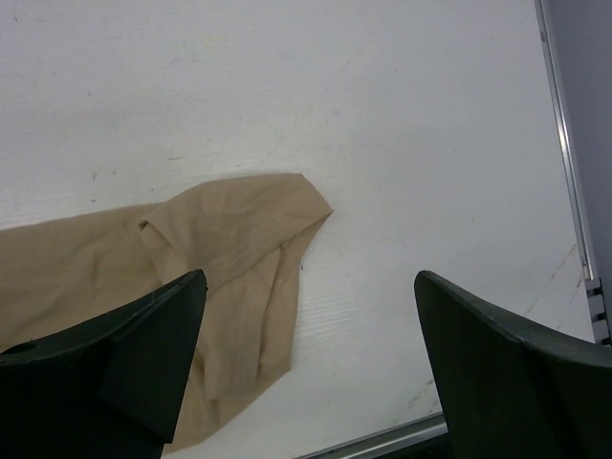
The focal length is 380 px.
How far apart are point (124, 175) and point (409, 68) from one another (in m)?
0.279

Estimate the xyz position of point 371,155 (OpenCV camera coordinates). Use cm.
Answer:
(5.4, -7.5, 35.3)

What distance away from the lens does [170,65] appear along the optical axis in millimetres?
314

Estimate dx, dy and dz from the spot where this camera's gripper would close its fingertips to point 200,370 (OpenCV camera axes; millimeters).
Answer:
(-88, 88, 145)

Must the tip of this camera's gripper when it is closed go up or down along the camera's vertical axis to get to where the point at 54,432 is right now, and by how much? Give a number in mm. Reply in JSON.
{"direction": "down", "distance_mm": 17}

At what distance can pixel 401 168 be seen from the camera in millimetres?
359

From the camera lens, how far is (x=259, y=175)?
0.304 m

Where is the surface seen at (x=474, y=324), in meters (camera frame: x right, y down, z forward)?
(0.041, 0.023, 0.096)

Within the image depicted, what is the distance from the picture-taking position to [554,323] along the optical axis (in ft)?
1.293

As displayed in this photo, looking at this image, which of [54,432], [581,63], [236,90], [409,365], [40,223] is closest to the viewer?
[54,432]

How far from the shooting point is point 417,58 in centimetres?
36.8

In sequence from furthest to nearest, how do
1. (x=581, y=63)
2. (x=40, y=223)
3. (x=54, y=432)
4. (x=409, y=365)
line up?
(x=581, y=63)
(x=409, y=365)
(x=40, y=223)
(x=54, y=432)

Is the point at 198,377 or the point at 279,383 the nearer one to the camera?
the point at 198,377

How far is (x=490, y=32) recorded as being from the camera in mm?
389

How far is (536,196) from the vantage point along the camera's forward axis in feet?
1.296

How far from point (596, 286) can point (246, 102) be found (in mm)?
429

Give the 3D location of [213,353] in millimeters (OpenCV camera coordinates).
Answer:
(-74, 87, 278)

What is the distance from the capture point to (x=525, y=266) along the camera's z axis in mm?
388

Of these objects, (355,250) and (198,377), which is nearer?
(198,377)

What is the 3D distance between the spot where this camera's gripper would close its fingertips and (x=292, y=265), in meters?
0.179

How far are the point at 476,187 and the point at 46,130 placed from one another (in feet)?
1.263

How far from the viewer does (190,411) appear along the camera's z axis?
303 mm

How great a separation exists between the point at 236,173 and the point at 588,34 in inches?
16.24

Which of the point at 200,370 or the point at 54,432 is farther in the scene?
the point at 200,370

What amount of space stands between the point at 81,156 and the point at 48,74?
0.069 m

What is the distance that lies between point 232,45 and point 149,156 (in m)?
0.121

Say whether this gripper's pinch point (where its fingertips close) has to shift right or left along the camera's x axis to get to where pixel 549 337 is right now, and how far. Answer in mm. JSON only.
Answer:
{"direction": "right", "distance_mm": 54}
